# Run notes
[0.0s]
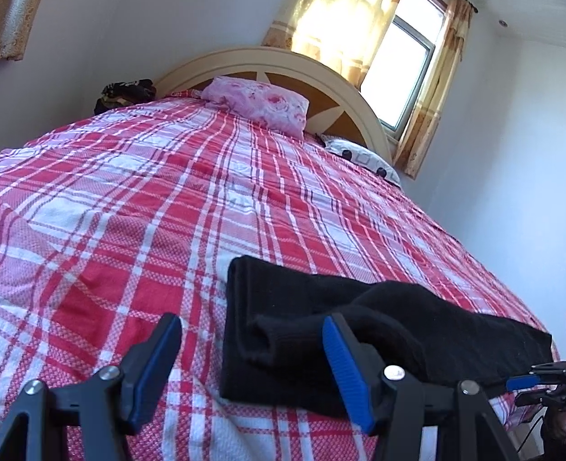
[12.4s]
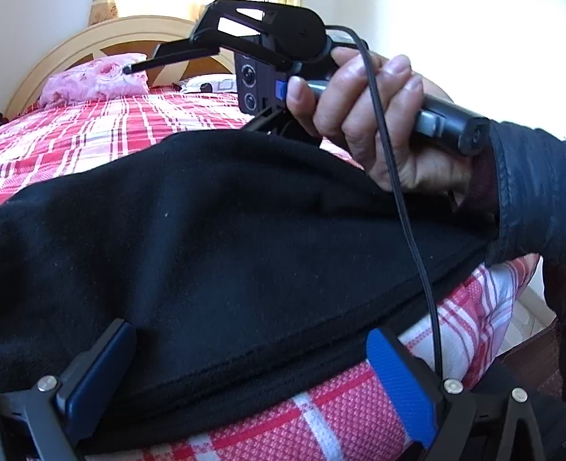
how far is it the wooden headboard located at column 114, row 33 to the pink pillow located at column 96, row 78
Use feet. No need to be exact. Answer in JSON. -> {"value_ft": 2}
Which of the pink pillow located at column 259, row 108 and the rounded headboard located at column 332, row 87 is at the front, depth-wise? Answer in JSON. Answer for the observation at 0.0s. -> {"value": "pink pillow"}
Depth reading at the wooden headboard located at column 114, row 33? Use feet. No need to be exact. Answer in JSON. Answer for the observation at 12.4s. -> {"value_ft": 4}
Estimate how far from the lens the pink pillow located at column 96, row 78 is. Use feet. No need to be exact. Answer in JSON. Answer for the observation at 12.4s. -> {"value_ft": 3}
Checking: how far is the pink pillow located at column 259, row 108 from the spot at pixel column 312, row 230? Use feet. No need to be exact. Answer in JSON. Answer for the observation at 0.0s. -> {"value_ft": 4}
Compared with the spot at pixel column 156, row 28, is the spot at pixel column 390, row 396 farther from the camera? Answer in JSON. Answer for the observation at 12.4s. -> {"value": false}
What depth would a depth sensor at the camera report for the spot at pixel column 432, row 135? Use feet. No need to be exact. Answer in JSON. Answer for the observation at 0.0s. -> {"value_ft": 6}
